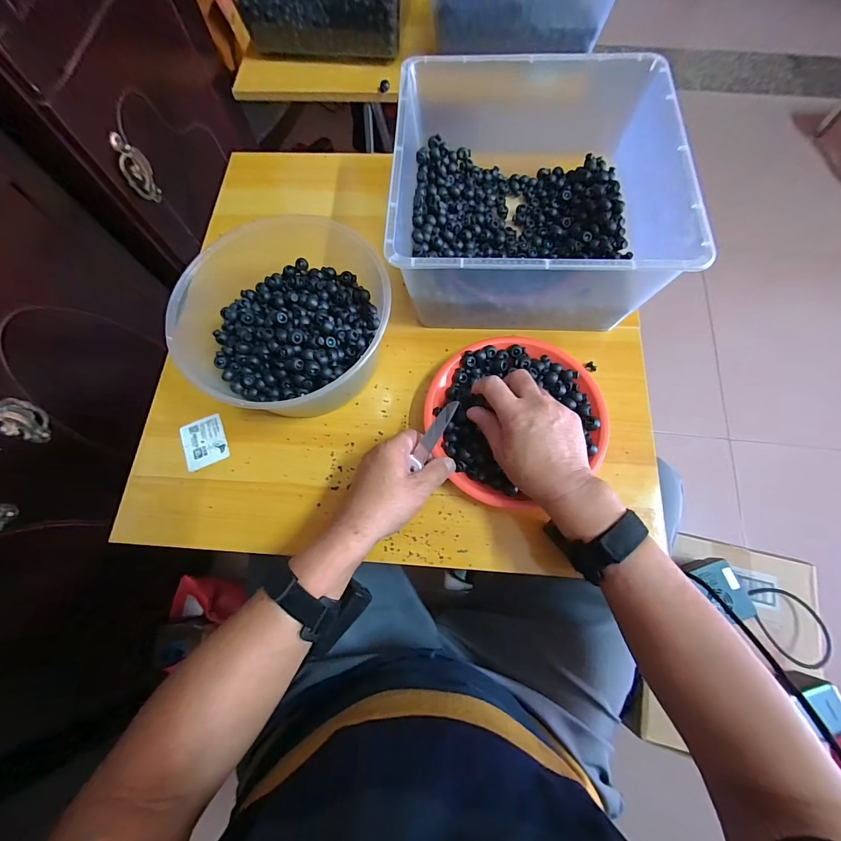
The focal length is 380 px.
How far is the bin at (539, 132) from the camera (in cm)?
45.9
